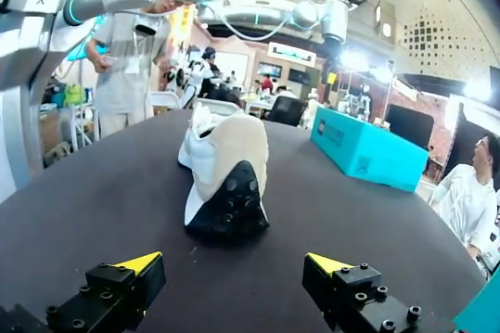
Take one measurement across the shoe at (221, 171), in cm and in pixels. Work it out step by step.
Physical span ≈ 7.1 cm
Edges: (192, 172), (265, 171)
Span in the image = √((265 - 192)² + (172 - 171)²) = 73 px
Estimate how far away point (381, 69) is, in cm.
404.9
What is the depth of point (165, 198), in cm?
24.8
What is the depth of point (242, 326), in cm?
11.7
